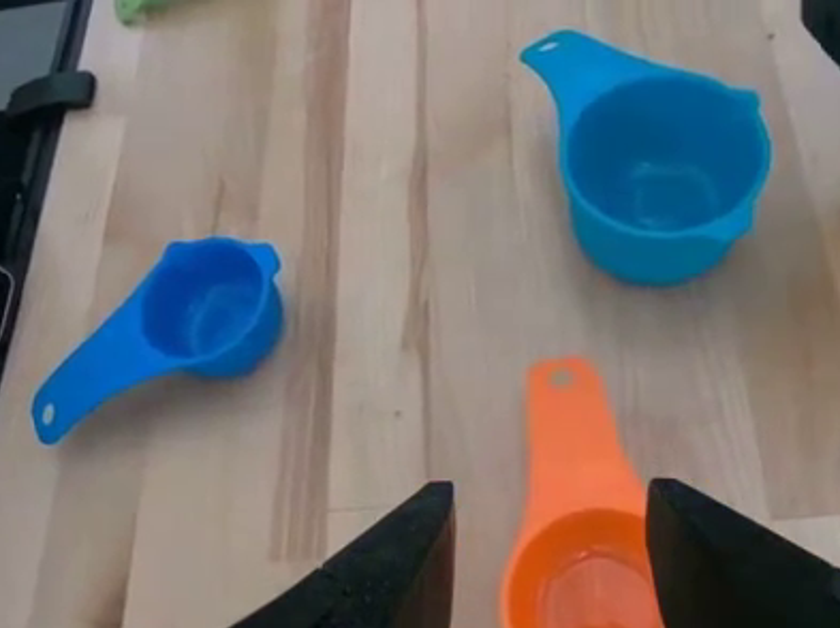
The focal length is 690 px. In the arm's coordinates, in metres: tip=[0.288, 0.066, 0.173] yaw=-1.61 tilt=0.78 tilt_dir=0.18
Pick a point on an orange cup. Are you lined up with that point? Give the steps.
Orange cup: pixel (590, 588)
Going straight down, the gripper lands at: (600, 606)
Gap right in the image ≈ -0.003 m
Gap up in the image ≈ 0.007 m
Image right, in the arm's axes = (cos(yaw), sin(yaw)) = (cos(-1.61), sin(-1.61)) = (-0.039, -0.999)
Image up, in the arm's axes = (-sin(yaw), cos(yaw)) = (0.999, -0.039)
Move = gap right · image right + gap up · image up = -0.003 · (-0.039, -0.999) + 0.007 · (0.999, -0.039) = (0.007, 0.003) m
New position = tip + move = (0.288, 0.066) + (0.007, 0.003) = (0.295, 0.069) m
Distance to move = √(0.007² + 0.003²) = 0.008 m
Lined up (within 0.02 m)? 0.008 < 0.02, so yes
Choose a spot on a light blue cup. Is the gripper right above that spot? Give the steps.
Light blue cup: pixel (659, 171)
Going straight down, the gripper lands at: (600, 606)
Gap right in the image ≈ 0.040 m
Gap up in the image ≈ 0.198 m
Image right, in the arm's axes = (cos(yaw), sin(yaw)) = (cos(-1.61), sin(-1.61)) = (-0.039, -0.999)
Image up, in the arm's axes = (-sin(yaw), cos(yaw)) = (0.999, -0.039)
Move = gap right · image right + gap up · image up = 0.040 · (-0.039, -0.999) + 0.198 · (0.999, -0.039) = (0.196, -0.048) m
New position = tip + move = (0.288, 0.066) + (0.196, -0.048) = (0.484, 0.018) m
Distance to move = √(0.196² + (-0.048)²) = 0.202 m
Lined up (within 0.02 m)? 0.202 ≥ 0.02, so no
